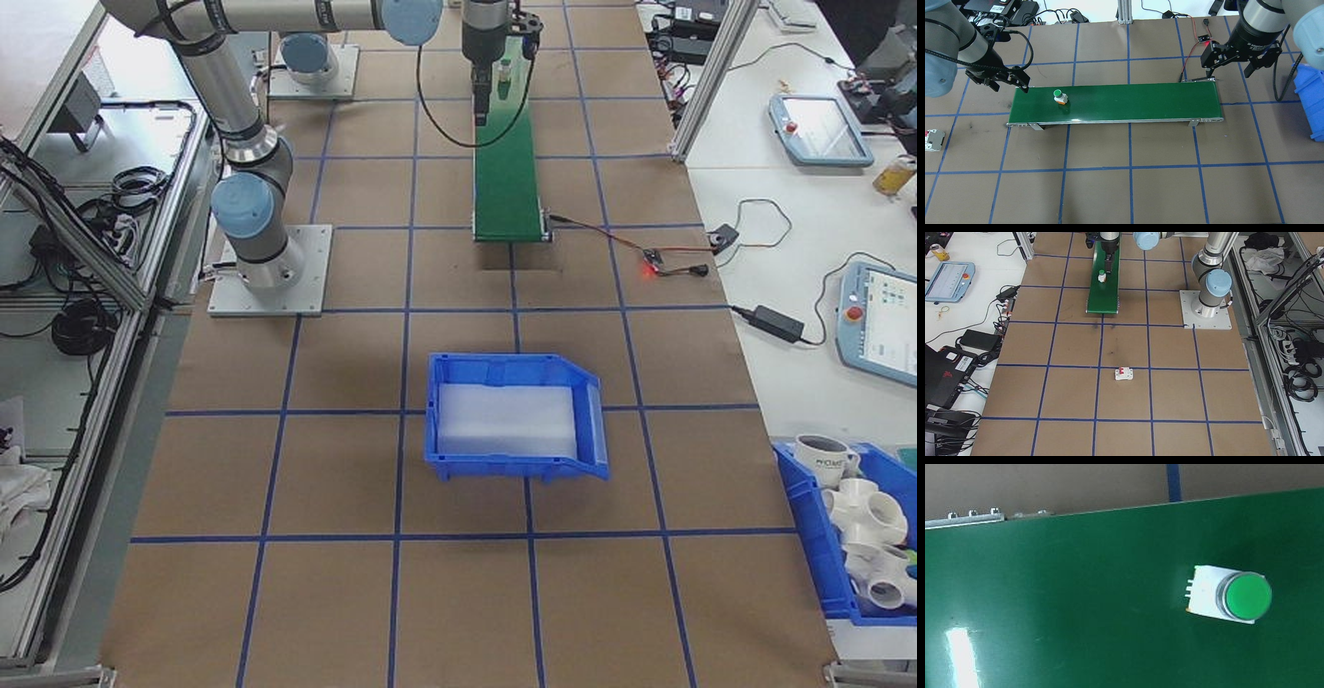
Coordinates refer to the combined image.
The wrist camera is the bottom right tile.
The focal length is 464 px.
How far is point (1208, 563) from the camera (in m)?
0.315
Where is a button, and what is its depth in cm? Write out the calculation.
Position in the image: (1232, 595)
Edge pixels: (1237, 618), (1258, 574)
Size in pixels = √((1258 - 1237)² + (618 - 574)²) = 49 px
Physical size ≈ 2.7 cm
Depth = focal length × physical size / size in pixels = 464 × 2.7 / 49 = 25.6 cm
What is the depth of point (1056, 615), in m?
0.318
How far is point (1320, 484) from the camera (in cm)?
37.4
